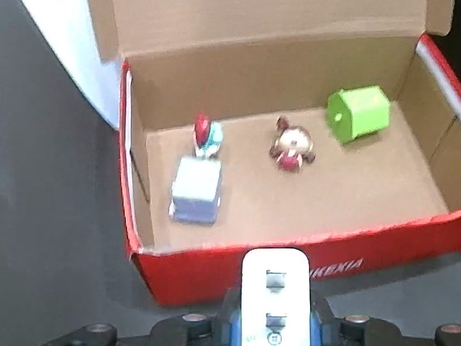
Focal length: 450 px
Pulled directly away from the camera, would the brown round-headed figurine lead the way ahead of the white charger?
[A] no [B] yes

B

If a report wrongly lists one of the white charger or the green cube at x=359, y=114 as the larger, which one does it list?
[A] the green cube [B] the white charger

B

In which direction, leftward or rightward from the camera, would a sideways sweep of the white charger bring it into contact with the green cube at x=359, y=114?
[A] rightward [B] leftward

A

Should the operator aim the camera further right or left to push the shoebox out of the frame sooner?
[A] right [B] left

B

To switch this shot from landscape to portrait, suppose you rotate it a quarter turn to the right, clockwise. Would the white charger then sit below or above the green cube at x=359, y=114?
[A] above [B] below

A

A person faces the camera. To push the pale blue block toy toward the brown round-headed figurine, which way should they slide it, their left or right?
[A] right [B] left

B

